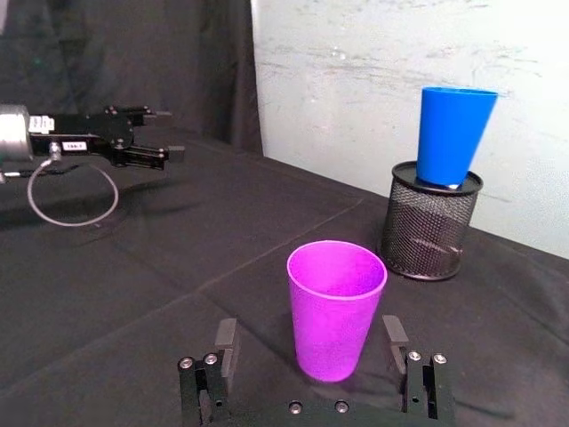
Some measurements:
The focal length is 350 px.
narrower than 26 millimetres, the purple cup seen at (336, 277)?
No.
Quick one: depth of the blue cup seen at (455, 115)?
29.0 centimetres, roughly.
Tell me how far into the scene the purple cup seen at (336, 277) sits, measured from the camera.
The depth is 26.0 centimetres.
